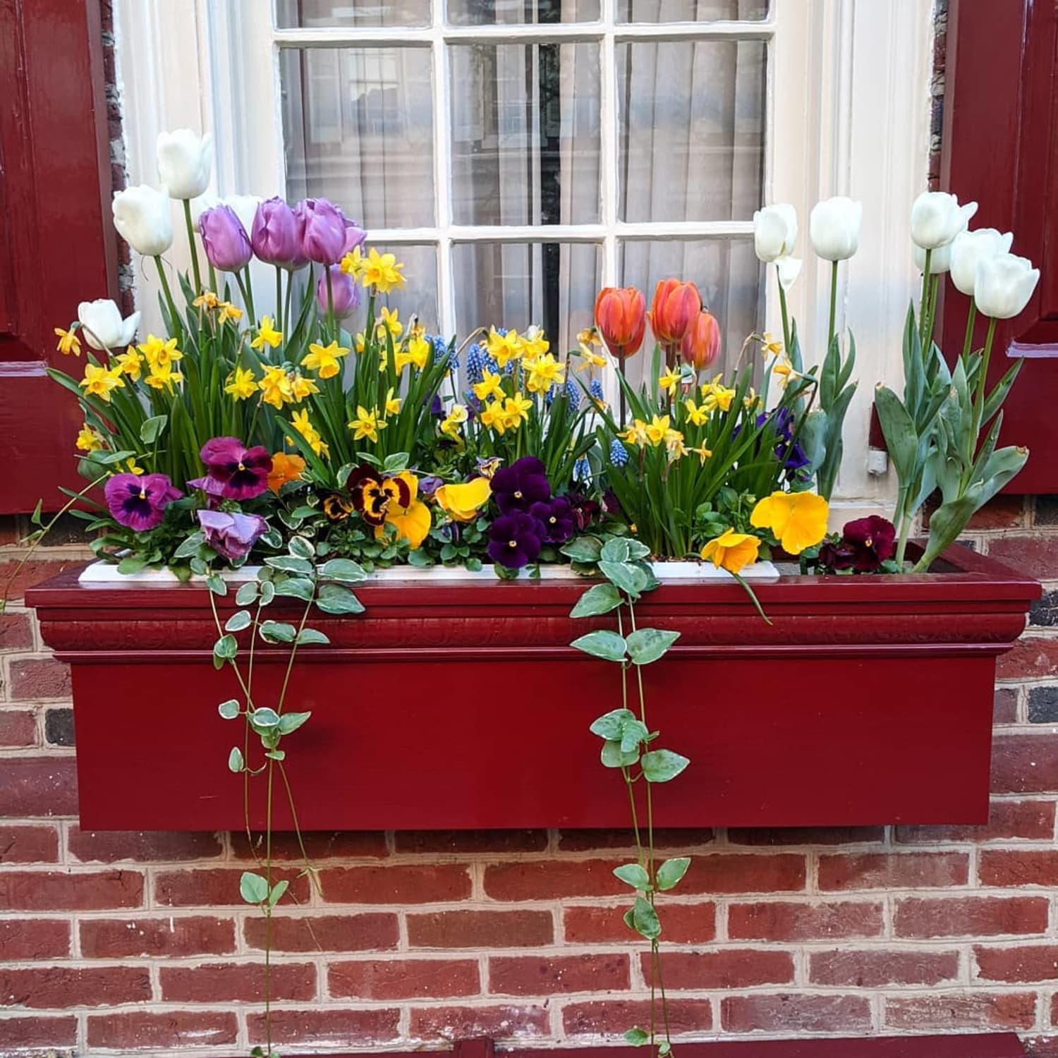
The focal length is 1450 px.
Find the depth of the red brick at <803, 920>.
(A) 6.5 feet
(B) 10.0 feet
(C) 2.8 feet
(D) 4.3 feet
(A) 6.5 feet

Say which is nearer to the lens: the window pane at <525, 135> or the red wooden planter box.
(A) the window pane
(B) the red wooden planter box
(B) the red wooden planter box

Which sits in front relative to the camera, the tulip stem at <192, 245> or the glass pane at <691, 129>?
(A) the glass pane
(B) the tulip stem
(B) the tulip stem

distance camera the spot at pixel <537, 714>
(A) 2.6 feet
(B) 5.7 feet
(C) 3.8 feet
(B) 5.7 feet

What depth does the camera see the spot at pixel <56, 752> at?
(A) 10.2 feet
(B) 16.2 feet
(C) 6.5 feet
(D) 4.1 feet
(C) 6.5 feet

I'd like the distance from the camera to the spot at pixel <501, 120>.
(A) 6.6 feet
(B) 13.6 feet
(A) 6.6 feet

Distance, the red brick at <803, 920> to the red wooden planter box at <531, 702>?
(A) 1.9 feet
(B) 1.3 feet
(A) 1.9 feet

